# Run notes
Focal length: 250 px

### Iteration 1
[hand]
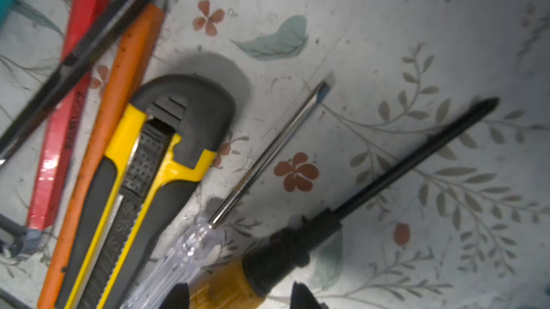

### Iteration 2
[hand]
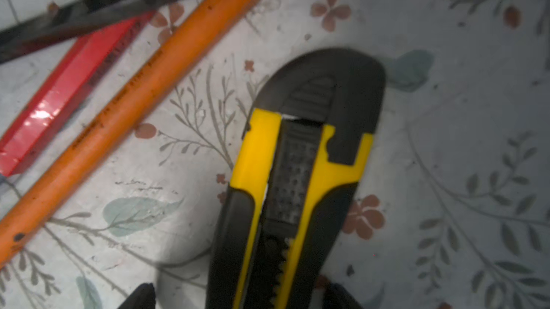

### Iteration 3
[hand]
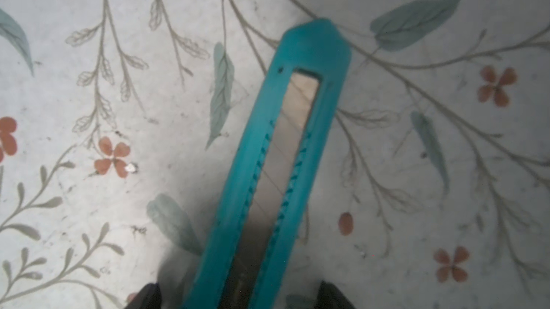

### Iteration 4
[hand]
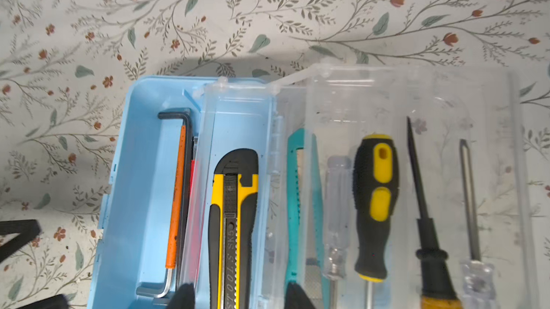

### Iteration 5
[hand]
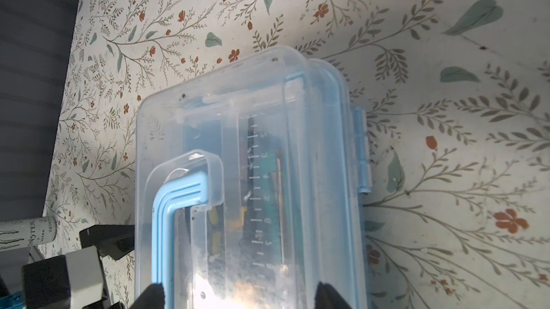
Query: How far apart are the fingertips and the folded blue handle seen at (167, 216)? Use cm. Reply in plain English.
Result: The distance separating the folded blue handle seen at (167, 216) from the fingertips is 8.2 centimetres.
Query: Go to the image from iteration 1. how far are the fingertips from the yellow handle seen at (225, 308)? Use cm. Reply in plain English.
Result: From the end effector fingertips to the yellow handle seen at (225, 308) it is 1.3 centimetres.
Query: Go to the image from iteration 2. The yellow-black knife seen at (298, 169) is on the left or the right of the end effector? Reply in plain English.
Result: In the photo, the yellow-black knife seen at (298, 169) is found to the right of the gripper.
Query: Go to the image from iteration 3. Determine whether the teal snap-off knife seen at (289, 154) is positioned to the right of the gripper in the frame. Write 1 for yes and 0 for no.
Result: 1
